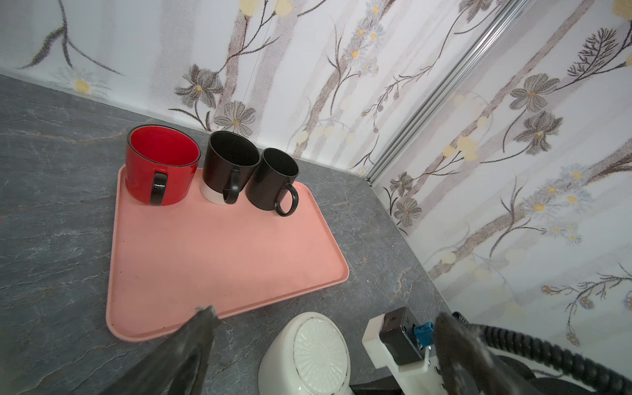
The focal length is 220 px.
Input: Annotating this image, I draw a line starting at the red mug located at (163,152) and ending at the gripper. Does it head right or left?
Output: Right
Input: If the wrist camera were rolled a full turn about its viewing axis before the shot, which side of the red mug located at (163,152) would the dark mug located at (275,174) appear on, right or left?
Output: Right
